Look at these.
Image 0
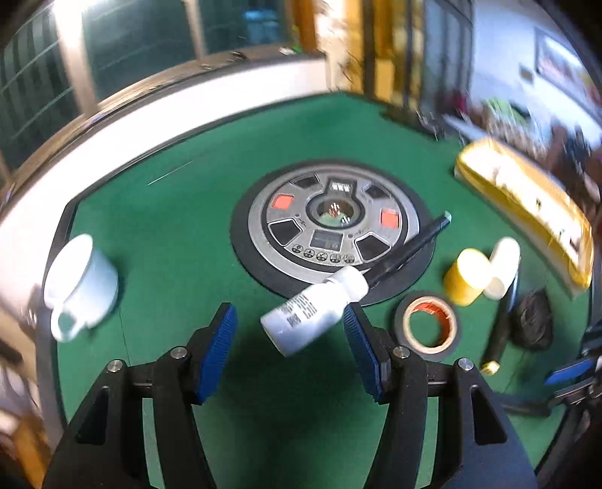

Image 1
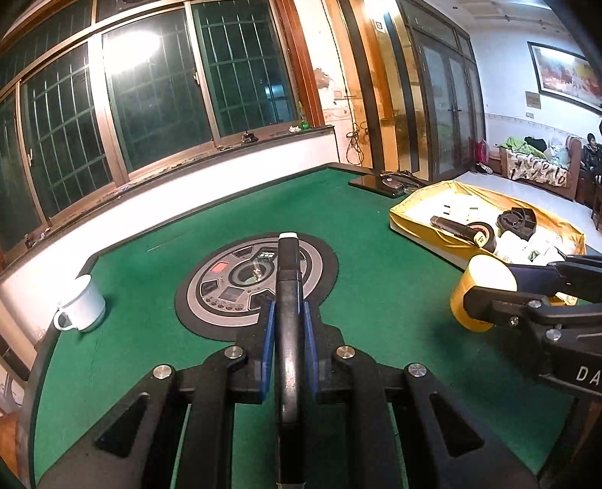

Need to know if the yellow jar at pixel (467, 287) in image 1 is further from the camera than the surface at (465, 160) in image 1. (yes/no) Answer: no
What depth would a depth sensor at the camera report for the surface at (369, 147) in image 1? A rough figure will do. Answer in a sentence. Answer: The photo places the surface at (369, 147) in image 1 at a depth of 163 cm.
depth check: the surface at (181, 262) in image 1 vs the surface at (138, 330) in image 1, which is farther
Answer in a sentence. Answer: Between the surface at (181, 262) in image 1 and the surface at (138, 330) in image 1, the greater distance from the camera belongs to the surface at (181, 262) in image 1.
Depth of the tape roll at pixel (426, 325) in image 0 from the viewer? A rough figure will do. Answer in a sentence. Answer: The photo places the tape roll at pixel (426, 325) in image 0 at a depth of 16 cm.
